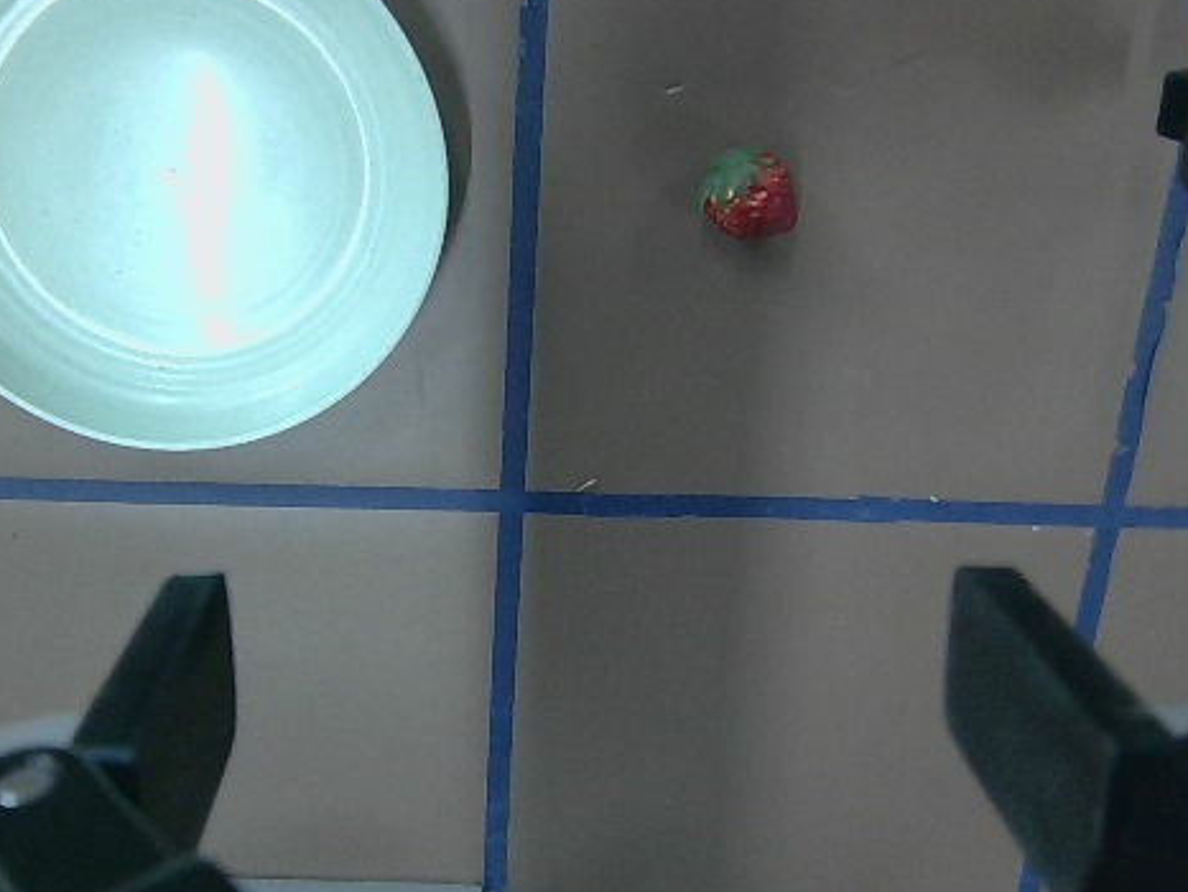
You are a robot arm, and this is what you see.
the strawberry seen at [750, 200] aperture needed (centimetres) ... 3.1
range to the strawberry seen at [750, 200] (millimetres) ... 409
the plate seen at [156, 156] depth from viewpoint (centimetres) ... 42.4
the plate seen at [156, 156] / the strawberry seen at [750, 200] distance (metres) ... 0.209
